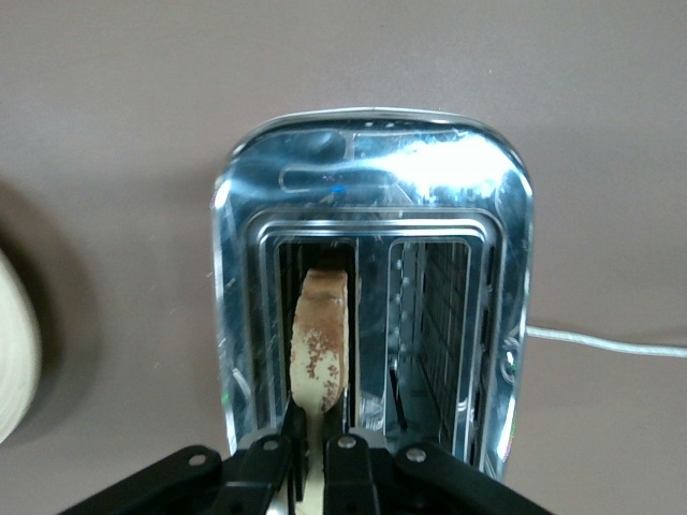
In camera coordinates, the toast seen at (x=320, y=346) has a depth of 14 centimeters.
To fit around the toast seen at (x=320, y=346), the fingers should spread 2 centimeters.
